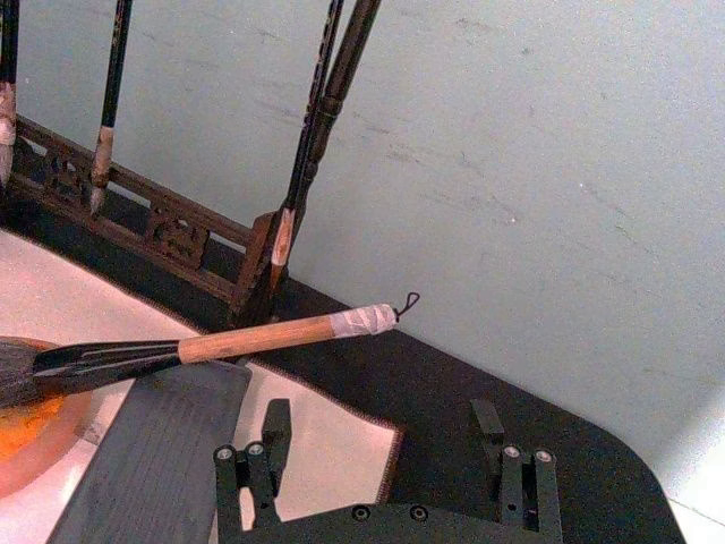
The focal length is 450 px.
Relative to the camera, is the point at (x=318, y=107) nearer than the point at (x=356, y=143)?
Yes
Based on this photo, what's the distance between the point at (x=684, y=396) and the point at (x=356, y=143)? In cm, please. Number only.
39.7
How far away does the point at (x=433, y=215) sit from the point where this was shot? In cm, please. Number only.
42.9
Could you estimate how far the point at (x=650, y=305) is from the camera? In cm, please. Number only.
40.3
Say how far the point at (x=631, y=245) is from the point at (x=318, y=107). In cm, please. Number only.
30.5
What is the true 3D distance from the point at (x=650, y=305) to the point at (x=537, y=47)? In cm, please. Number only.
24.9
Compute the depth of the point at (x=537, y=47) in camera coordinates. In cm, please. Number only.
35.7
How much distance separates the camera from the point at (x=684, y=396)? In cm, please. Number only.
42.4
